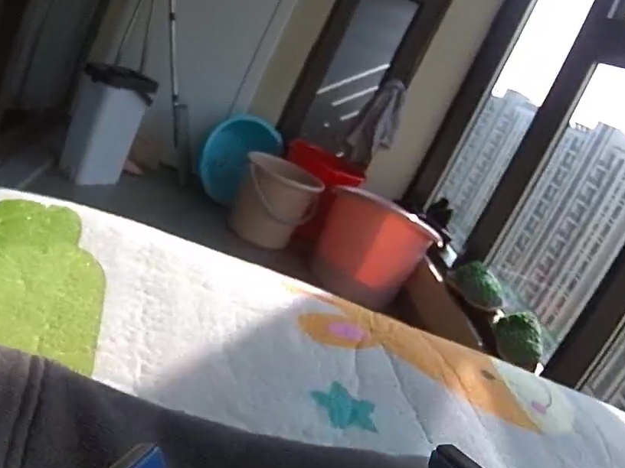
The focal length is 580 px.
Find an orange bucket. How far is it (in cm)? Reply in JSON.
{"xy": [372, 254], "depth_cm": 180.7}
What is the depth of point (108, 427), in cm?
19.7
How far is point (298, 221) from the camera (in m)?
1.941
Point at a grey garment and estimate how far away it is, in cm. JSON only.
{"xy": [231, 467], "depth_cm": 22.2}
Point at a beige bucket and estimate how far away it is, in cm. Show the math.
Location: (281, 196)
Opposite edges: (237, 192), (308, 215)
Span in pixels = sqrt((308 - 237)**2 + (215 - 192)**2) = 75 px
Actual span ~ 25.5 cm
Depth = focal length * actual span / span in pixels = 580 * 25.5 / 75 = 197.2 cm
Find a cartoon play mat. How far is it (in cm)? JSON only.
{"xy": [214, 308], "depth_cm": 37.3}
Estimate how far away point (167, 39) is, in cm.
198.6
